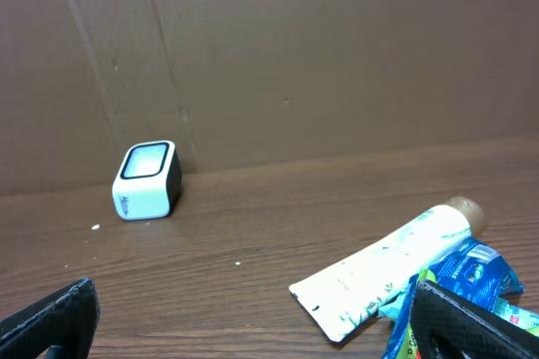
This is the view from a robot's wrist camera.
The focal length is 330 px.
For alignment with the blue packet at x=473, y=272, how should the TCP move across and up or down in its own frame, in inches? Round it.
It's 7 in right and 4 in down.

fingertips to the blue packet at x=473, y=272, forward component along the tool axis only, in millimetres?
127 mm or so.

